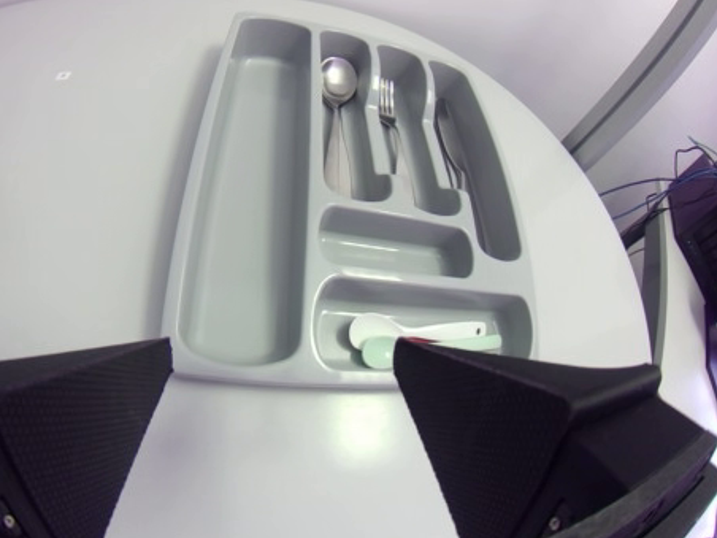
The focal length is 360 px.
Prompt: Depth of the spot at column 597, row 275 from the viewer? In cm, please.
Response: That's 41.6 centimeters.

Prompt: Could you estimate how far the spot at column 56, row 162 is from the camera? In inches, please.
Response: 8.7 inches, roughly.

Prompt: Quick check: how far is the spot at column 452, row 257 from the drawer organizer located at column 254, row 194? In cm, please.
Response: The distance is about 17.1 centimeters.

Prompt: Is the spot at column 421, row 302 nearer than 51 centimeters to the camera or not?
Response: Yes

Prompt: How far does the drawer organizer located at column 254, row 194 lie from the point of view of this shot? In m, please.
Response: Maybe 0.277 meters.

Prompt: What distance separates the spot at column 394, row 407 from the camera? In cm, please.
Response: Close to 24.8 centimeters.

